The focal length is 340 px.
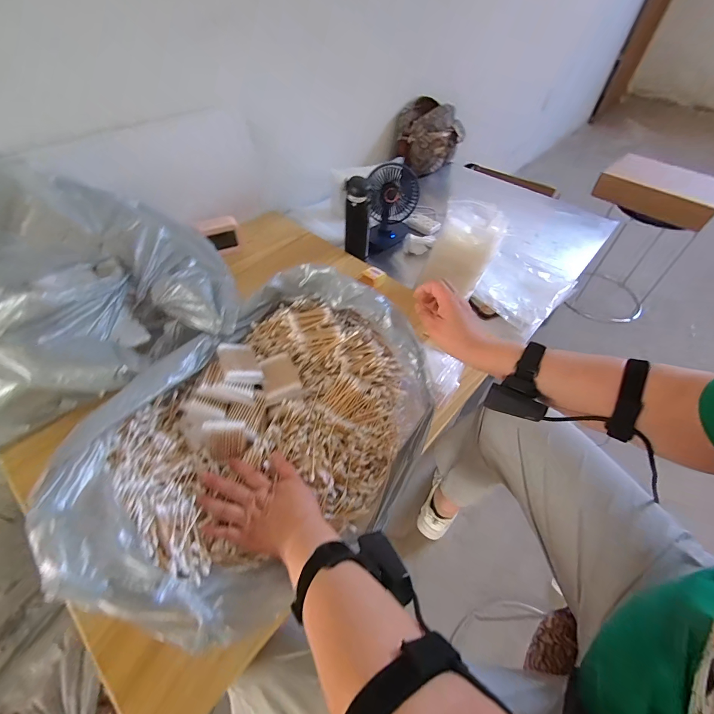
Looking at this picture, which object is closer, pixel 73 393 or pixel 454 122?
pixel 73 393

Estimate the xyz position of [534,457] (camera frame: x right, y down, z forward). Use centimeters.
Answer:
(29.4, 16.6, 56.8)

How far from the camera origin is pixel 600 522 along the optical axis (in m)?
0.458

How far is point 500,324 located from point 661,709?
2.137 ft

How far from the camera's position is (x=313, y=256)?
34.89 inches

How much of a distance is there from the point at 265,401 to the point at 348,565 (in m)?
0.273

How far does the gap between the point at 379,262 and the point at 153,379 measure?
27.78 inches

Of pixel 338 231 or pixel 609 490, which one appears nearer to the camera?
pixel 609 490

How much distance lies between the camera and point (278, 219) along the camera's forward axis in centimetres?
100.9

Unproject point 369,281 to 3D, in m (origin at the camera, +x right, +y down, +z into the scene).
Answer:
(0.030, -0.174, 0.786)

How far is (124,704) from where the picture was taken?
370 mm

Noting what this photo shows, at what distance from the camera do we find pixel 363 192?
816 mm

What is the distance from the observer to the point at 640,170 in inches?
51.58

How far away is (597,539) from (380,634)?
1.222ft

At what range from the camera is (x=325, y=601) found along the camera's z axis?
27.3cm

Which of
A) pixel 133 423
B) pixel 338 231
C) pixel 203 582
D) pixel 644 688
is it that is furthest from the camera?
pixel 338 231

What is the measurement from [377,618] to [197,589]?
0.223 meters

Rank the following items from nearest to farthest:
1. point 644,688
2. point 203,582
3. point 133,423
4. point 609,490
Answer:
point 644,688, point 203,582, point 133,423, point 609,490

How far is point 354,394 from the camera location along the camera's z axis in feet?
1.690

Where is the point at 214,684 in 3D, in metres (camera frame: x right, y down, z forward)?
(-0.162, 0.373, 0.390)

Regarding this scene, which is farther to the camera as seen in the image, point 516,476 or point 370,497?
point 516,476

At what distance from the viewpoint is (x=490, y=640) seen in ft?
2.564

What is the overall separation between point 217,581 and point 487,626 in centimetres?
73.4
